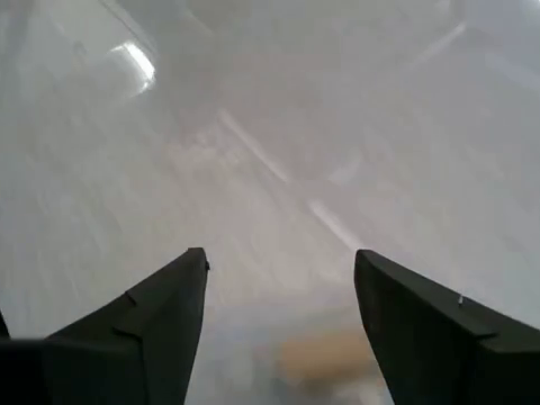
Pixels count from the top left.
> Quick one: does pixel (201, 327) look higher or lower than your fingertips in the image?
Pixel (201, 327) is lower in the image.
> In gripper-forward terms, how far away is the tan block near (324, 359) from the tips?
About 8.2 cm.
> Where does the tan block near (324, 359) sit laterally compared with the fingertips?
3.6 cm to the right or so.
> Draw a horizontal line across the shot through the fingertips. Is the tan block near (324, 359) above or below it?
In the shot, the tan block near (324, 359) is below the fingertips.
